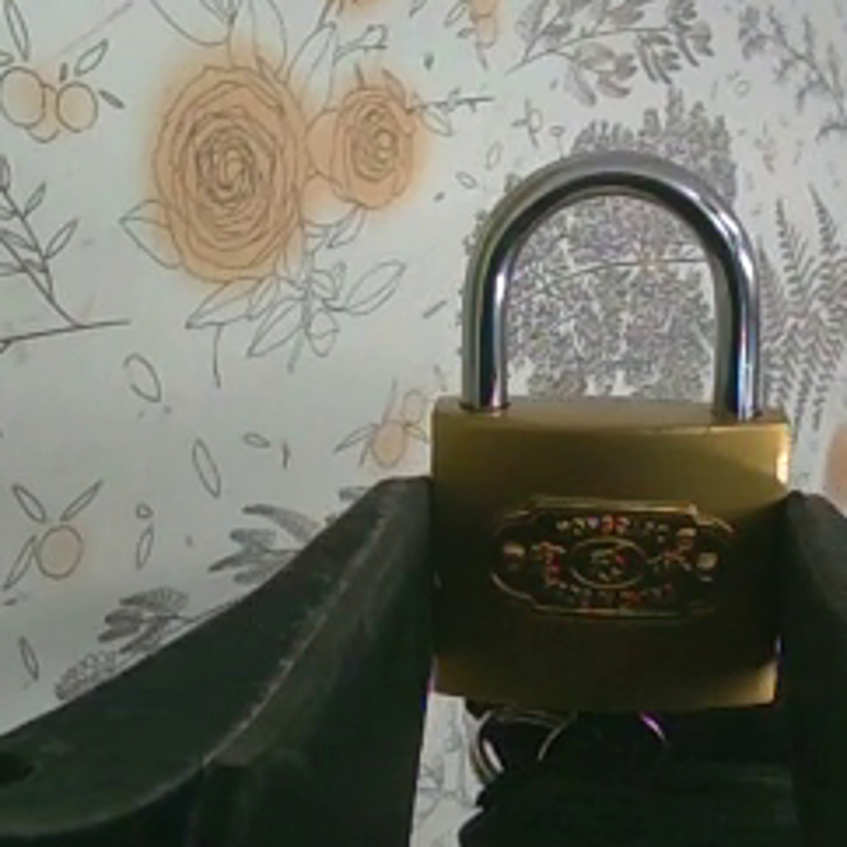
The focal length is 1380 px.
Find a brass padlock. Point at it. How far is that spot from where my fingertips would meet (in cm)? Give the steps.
Where the fingertips would meet: pixel (604, 525), depth: about 14.9 cm
Brass padlock: pixel (600, 523), depth: about 13.5 cm
Ahead = object depth - fingertip depth = 13.5 - 14.9 = -1.4 cm
Right of the fingertips: about 0.0 cm
Down from the fingertips: about -0.2 cm
Straight-line distance = sqrt(ahead^2 + right^2 + down^2) = sqrt((-1.4)^2 + 0.0^2 + (-0.2)^2) = 1.4 cm
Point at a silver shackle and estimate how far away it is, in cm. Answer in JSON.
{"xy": [484, 397], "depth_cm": 13.9}
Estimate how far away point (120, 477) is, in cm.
24.6
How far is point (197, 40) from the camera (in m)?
0.249
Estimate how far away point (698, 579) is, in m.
0.115
